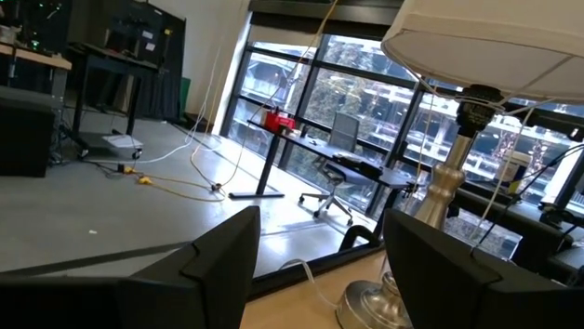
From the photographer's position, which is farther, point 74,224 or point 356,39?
point 356,39

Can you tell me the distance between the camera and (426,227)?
0.086m

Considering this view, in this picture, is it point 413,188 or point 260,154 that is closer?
point 413,188

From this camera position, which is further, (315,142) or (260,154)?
(260,154)

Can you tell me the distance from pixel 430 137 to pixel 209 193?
2439 millimetres

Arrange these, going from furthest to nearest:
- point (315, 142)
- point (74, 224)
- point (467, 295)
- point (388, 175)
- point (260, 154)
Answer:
1. point (260, 154)
2. point (315, 142)
3. point (388, 175)
4. point (74, 224)
5. point (467, 295)

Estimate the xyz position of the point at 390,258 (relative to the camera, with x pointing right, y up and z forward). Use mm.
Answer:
(32, -31, 98)

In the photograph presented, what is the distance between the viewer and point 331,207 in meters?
3.597

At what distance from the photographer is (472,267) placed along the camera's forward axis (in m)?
0.063

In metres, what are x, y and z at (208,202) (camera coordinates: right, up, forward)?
(-0.744, -0.337, 2.693)

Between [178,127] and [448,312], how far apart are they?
5.285 m

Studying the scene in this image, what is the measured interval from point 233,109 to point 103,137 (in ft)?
7.594

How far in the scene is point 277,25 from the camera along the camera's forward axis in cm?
453.3

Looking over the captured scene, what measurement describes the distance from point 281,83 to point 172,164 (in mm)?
2113

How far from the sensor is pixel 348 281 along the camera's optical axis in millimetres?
520

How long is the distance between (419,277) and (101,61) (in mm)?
3324

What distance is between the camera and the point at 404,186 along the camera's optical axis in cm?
217.6

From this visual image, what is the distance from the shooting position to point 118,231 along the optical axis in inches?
73.03

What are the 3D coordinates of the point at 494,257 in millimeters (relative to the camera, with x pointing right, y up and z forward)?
(46, -21, 67)

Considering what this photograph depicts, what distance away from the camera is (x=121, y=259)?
1.630 m

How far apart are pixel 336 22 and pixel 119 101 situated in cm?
291.4

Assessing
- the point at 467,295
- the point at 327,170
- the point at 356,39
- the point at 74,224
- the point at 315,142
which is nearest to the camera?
the point at 467,295

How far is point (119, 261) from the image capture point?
5.278 feet
